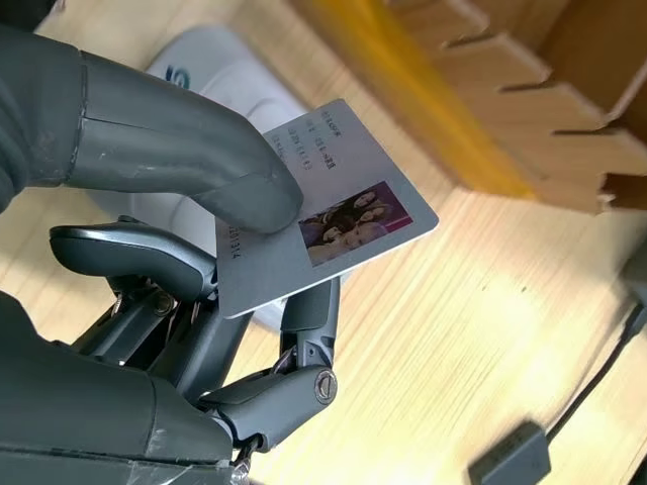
The surface at [346, 304] is at a depth of 262 millimetres.
Measured from the camera, the closer of the surface at [444, 201] and the surface at [317, 95] is the surface at [317, 95].
Measured from the camera, the surface at [601, 222] sits behind the surface at [379, 269] by 68 millimetres.
The depth of the surface at [384, 130] minus the depth of the surface at [189, 53] comes out to 71 millimetres.
The distance from the surface at [384, 130] to the surface at [317, 95] is 44 millimetres.
Between the surface at [601, 222] and the surface at [444, 201], the distance is 142 millimetres.
